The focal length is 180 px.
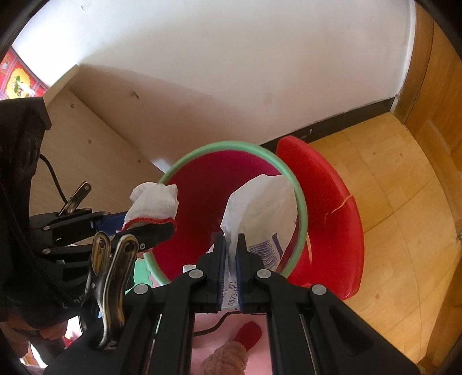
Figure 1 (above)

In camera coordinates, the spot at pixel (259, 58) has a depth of 38.1 cm.
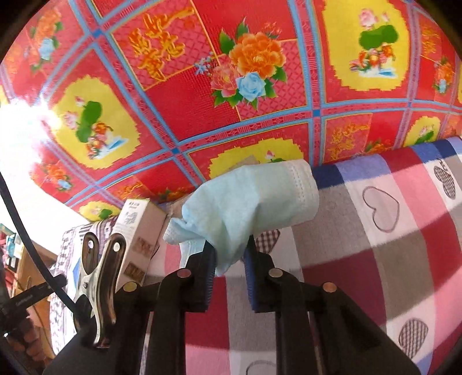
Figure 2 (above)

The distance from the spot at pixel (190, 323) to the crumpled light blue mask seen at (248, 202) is 14.6 cm.
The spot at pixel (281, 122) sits 17.0 cm from the camera.
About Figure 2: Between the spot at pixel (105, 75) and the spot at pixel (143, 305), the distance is 18.2 cm.
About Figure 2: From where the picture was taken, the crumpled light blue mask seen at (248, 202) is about 11.0 cm away.
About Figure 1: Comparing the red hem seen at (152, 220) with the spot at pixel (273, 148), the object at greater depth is the spot at pixel (273, 148).
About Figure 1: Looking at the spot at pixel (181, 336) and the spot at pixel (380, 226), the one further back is the spot at pixel (380, 226).
